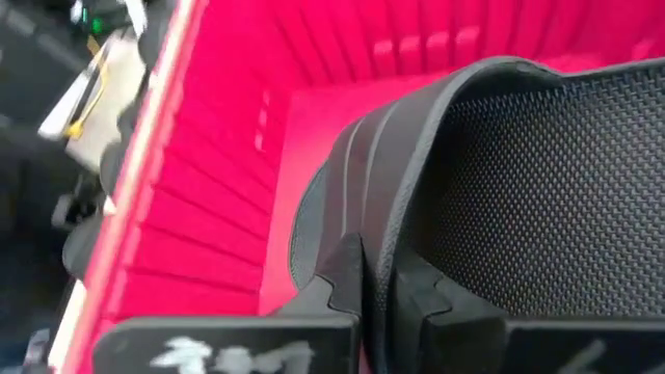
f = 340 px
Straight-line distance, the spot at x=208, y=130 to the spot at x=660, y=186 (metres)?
Approximately 0.33 m.
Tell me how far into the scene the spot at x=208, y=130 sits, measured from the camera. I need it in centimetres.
Approximately 33 cm.
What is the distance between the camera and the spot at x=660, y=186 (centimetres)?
Approximately 11 cm.
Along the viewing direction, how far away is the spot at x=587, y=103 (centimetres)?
Approximately 12 cm.
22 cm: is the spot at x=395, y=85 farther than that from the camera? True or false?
True.
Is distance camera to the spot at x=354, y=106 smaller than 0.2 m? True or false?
False.
